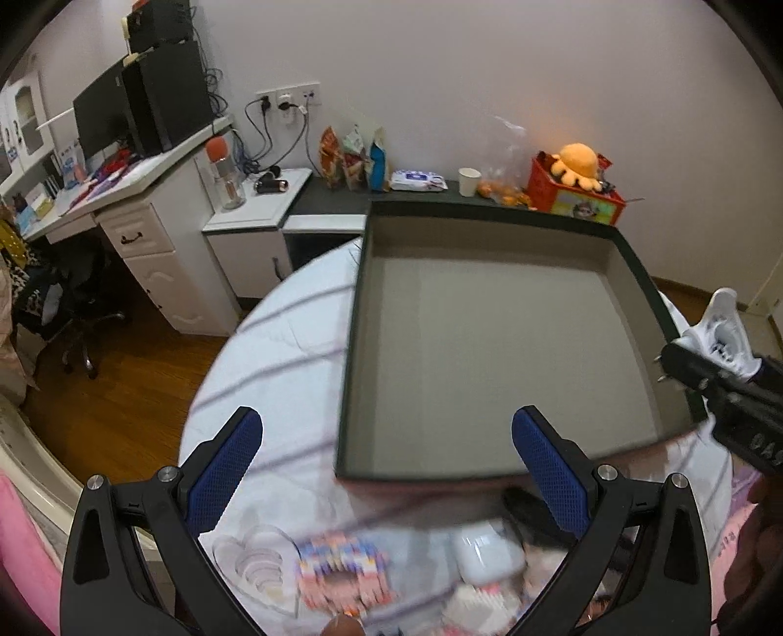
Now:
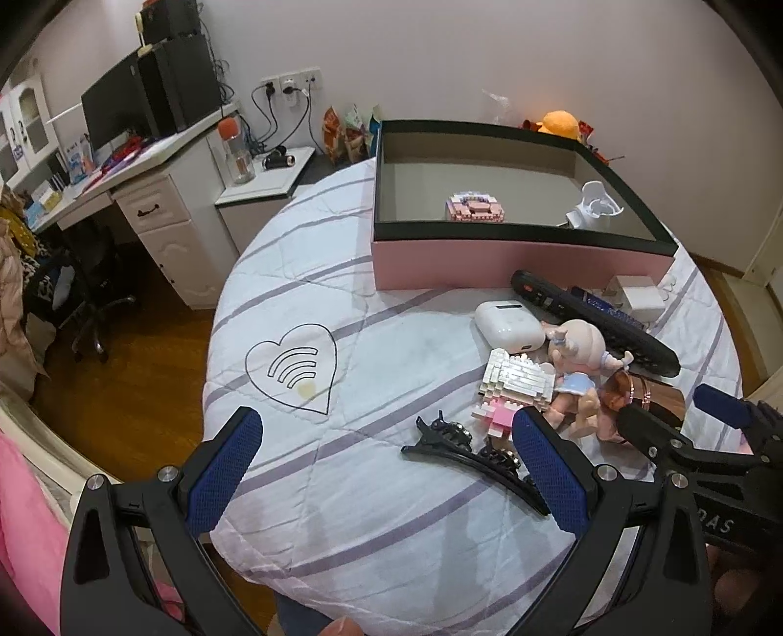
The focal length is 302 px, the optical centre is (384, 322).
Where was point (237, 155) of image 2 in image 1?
[226, 179]
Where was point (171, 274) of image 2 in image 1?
[158, 299]
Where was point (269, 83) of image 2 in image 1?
[265, 97]
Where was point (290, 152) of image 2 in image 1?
[284, 174]
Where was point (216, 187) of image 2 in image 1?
[204, 212]
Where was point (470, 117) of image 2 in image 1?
[480, 145]
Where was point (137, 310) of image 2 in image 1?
[126, 326]
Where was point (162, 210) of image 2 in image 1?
[146, 239]
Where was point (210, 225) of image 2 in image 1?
[197, 253]
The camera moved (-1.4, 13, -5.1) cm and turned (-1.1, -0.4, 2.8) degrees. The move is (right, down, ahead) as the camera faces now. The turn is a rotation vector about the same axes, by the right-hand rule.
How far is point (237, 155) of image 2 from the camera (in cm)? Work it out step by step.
Same point in image 1: (226, 179)
Lens distortion: too large to triangulate
Depth: about 85.7 cm
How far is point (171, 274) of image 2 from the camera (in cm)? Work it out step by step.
Same point in image 1: (158, 299)
Lens distortion: too large to triangulate
Depth: about 97.5 cm
